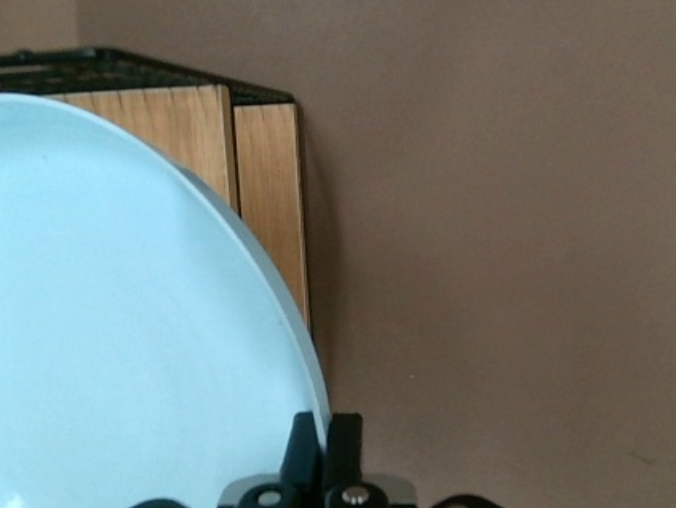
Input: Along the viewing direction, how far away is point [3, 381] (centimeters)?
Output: about 20.8cm
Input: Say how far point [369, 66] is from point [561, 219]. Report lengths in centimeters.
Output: about 16.8cm
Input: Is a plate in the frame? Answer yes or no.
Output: yes
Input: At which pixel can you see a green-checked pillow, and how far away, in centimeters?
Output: no green-checked pillow visible
